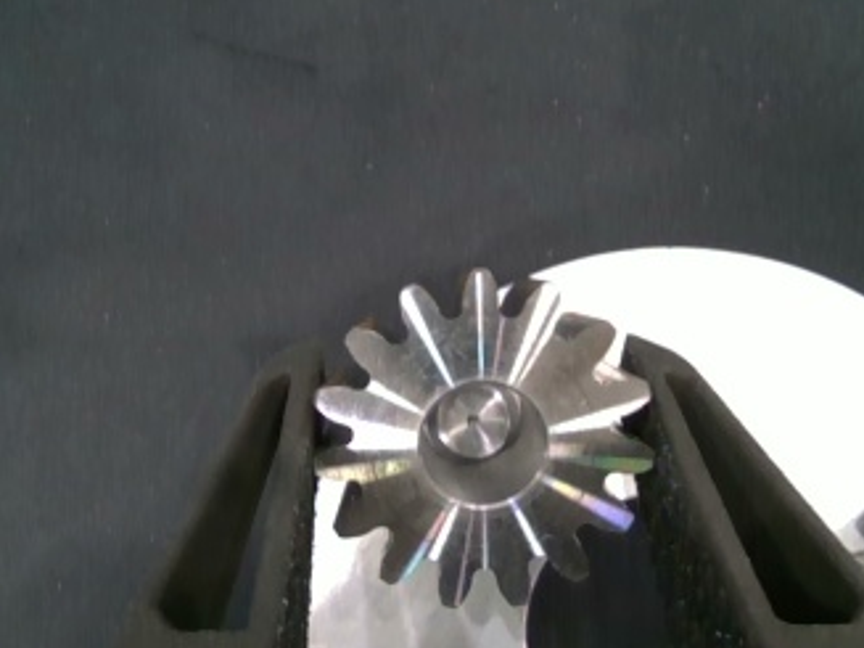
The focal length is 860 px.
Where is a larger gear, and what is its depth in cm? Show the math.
Position in the image: (492, 461)
Edges: (484, 271), (484, 567)
Apparent span = 567 - 271 = 296 px
True span ≈ 3.7 cm
Depth = focal length · true span / apparent span = 860 · 3.7 / 296 = 10.8 cm
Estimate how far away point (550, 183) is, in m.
0.162
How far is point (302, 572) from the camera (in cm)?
9.1
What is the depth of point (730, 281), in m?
0.152
